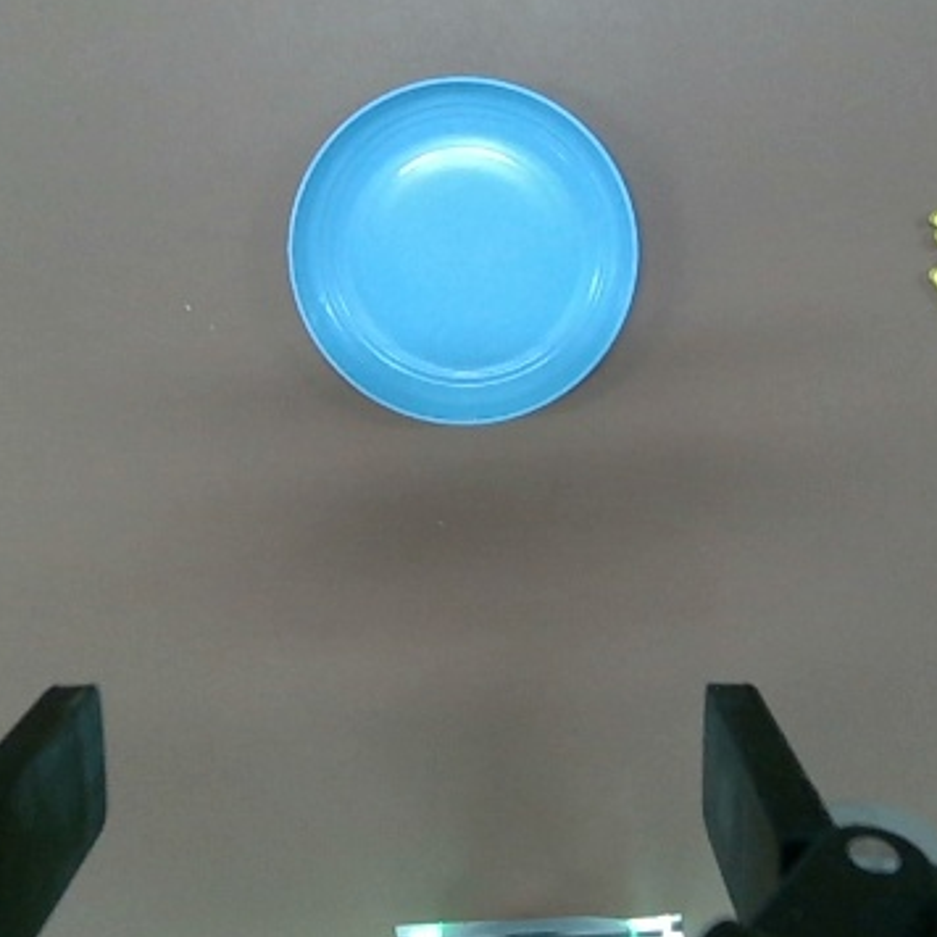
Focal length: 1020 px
How far must the jaws travel forward to reach the level of the blue plate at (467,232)? 43.7 cm.
Check the wrist cam and decide if the hand goes up or down to aim at the blue plate. Up.
